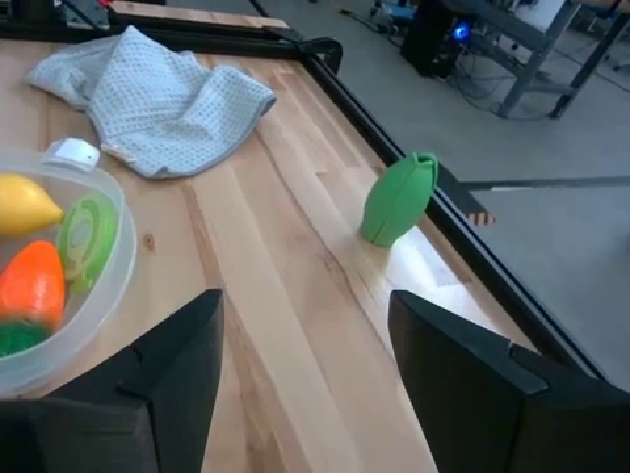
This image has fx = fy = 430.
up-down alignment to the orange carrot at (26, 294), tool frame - down 5.4 cm
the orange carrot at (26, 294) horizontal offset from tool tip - left 14.4 cm
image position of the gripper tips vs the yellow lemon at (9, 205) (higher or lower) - lower
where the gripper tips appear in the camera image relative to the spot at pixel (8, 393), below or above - above
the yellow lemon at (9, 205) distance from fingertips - 25.4 cm
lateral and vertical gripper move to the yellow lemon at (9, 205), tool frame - left 18.6 cm, down 2.4 cm
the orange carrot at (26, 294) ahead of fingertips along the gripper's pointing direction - 10.5 cm
